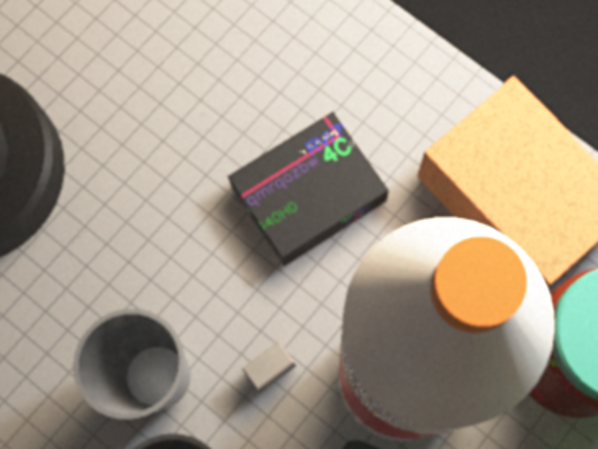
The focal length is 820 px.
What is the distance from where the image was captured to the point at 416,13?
1315 mm

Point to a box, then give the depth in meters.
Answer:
(525,181), 0.542 meters

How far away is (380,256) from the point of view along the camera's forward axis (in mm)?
332

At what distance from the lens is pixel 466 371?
0.967ft

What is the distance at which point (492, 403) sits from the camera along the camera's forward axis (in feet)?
1.03

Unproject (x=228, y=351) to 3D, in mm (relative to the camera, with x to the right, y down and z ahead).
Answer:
(-49, 88, 569)

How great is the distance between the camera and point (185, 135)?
0.61 m

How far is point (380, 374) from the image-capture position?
31.9 cm

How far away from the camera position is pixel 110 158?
2.007 feet

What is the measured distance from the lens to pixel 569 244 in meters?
0.53

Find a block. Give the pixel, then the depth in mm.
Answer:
(269, 367), 537 mm
